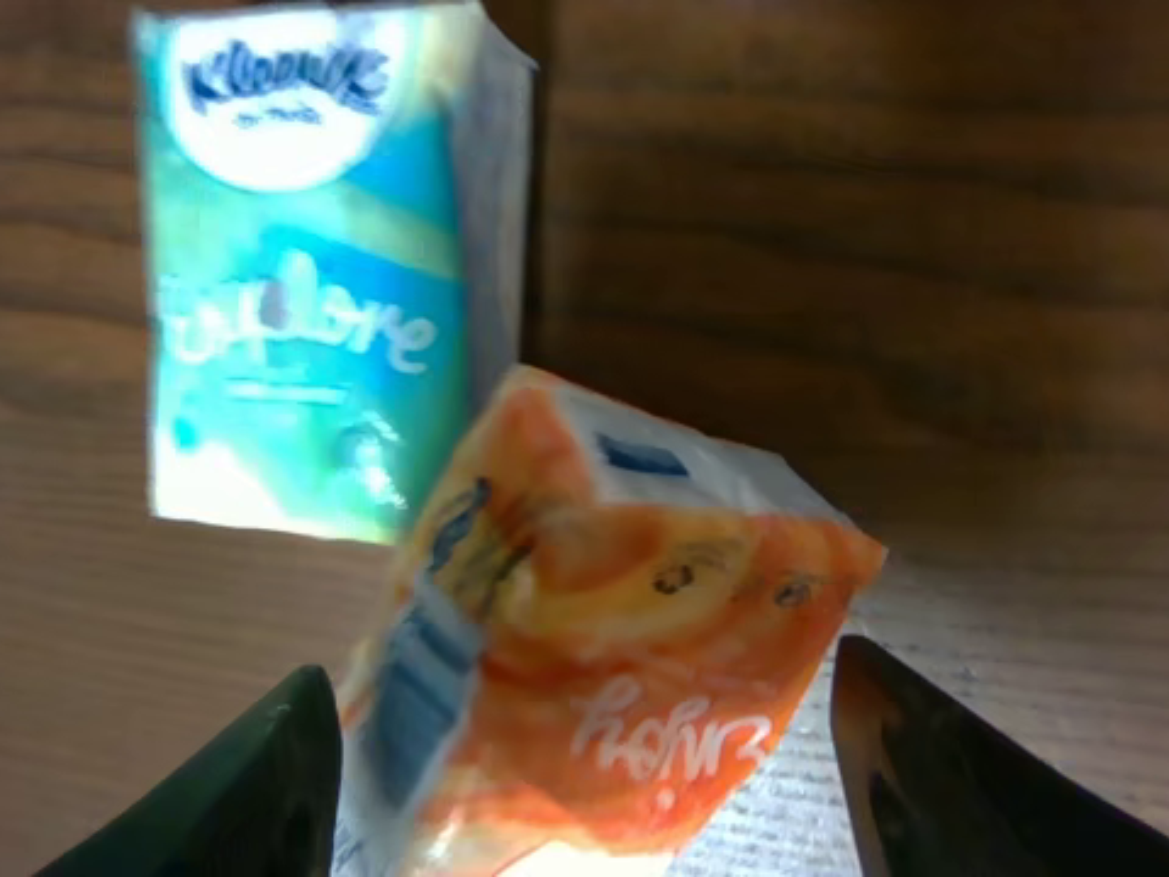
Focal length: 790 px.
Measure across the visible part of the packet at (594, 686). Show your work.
Physical size ≈ 5.3 cm
Edges: (395, 573), (746, 773)
Size in pixels = √((746 − 395)² + (773 − 573)²) = 404 px
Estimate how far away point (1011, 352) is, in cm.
11.2
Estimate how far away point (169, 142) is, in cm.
10.7
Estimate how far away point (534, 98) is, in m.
0.124
